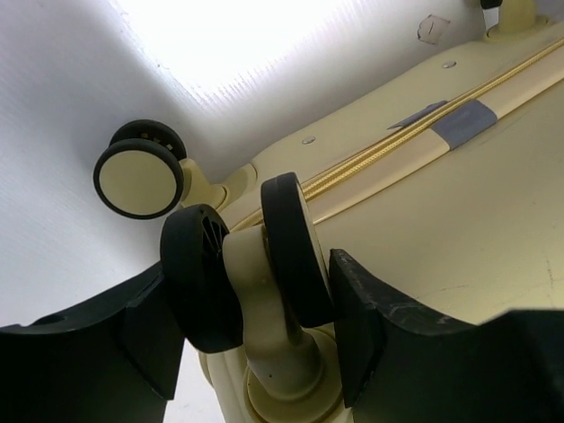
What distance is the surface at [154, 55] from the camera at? 226 mm
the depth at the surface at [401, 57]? 292 mm
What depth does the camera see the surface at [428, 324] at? 69 mm
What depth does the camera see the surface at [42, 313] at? 285 mm
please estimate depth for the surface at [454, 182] 196 mm
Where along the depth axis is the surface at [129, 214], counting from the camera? 229 mm
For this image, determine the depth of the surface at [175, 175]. 224 mm
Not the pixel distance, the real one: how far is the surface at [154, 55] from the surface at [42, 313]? 228 mm
